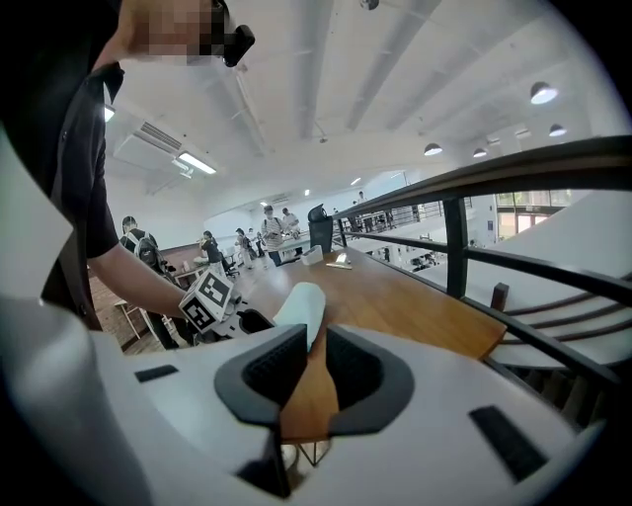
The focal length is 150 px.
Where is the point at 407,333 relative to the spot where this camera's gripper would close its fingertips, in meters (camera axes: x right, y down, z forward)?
(0.180, 0.107, 0.125)

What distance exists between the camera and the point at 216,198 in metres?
3.98

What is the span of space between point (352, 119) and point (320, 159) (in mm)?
1518

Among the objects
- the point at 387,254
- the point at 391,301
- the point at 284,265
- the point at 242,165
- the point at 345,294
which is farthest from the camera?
the point at 387,254

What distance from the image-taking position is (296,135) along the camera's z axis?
11.817 ft

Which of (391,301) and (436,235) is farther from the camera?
(436,235)

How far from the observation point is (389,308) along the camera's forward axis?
0.32 m

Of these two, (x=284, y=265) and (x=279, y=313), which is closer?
(x=279, y=313)

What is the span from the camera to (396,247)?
4.65 metres

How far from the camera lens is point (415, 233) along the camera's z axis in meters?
4.41

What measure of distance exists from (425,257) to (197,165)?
7.67 m

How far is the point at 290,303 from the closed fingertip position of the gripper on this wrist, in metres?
0.30

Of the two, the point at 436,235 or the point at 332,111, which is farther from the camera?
the point at 436,235

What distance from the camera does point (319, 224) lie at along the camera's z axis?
5.130 feet

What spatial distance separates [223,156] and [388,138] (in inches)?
197.74

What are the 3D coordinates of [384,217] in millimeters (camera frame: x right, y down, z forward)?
(2549, -1151, 5123)

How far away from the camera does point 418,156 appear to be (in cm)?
410.2

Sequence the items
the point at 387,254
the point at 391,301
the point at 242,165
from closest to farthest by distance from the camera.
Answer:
the point at 391,301 → the point at 242,165 → the point at 387,254

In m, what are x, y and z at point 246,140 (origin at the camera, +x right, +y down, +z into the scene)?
(-1.698, -2.660, 2.974)

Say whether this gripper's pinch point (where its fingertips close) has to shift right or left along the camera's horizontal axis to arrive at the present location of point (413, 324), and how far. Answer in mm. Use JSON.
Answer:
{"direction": "right", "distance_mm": 202}

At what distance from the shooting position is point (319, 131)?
360.1cm

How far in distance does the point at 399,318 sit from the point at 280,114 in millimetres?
3977

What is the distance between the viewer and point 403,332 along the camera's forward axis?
0.24 metres

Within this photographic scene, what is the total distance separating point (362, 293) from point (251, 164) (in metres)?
4.84

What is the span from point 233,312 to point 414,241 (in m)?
0.71

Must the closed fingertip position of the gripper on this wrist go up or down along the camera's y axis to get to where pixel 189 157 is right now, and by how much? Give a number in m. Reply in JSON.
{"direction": "up", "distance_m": 1.711}

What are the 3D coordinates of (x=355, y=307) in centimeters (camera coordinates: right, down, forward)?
(10.3, 15.3, 36.4)
